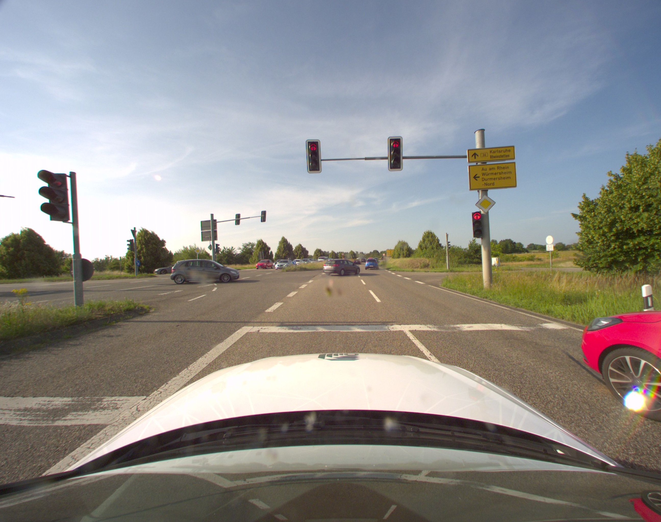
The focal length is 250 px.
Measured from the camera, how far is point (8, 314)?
4657mm

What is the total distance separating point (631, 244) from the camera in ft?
40.1

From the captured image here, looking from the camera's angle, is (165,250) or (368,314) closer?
(368,314)

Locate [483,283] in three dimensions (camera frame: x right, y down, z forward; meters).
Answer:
(6.42, 1.04, 10.70)

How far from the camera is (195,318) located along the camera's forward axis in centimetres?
651

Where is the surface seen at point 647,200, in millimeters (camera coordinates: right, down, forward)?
(14383, -2690, 11399)

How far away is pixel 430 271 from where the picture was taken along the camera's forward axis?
89.1ft

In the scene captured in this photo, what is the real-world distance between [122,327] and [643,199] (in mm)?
20541

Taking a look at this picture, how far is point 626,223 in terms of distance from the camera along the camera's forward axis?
1224 cm

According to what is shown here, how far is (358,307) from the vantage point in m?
7.73

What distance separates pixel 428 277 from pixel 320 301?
12.4 metres

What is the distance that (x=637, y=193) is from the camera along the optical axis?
39.4 ft

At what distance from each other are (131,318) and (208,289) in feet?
22.5

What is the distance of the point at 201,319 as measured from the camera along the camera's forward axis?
648 cm

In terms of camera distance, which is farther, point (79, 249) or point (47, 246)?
point (47, 246)

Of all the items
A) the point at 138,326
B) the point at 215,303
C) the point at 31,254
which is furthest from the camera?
the point at 31,254

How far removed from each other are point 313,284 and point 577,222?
52.5 feet

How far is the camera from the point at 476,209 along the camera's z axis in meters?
11.0

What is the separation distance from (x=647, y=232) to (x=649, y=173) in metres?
3.23

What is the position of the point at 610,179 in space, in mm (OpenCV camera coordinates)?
(14418, -4153, 12944)

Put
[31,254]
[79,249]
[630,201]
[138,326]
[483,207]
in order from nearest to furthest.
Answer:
1. [138,326]
2. [79,249]
3. [483,207]
4. [630,201]
5. [31,254]

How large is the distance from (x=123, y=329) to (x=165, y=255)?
43869 millimetres

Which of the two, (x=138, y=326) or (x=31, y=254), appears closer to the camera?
(x=138, y=326)
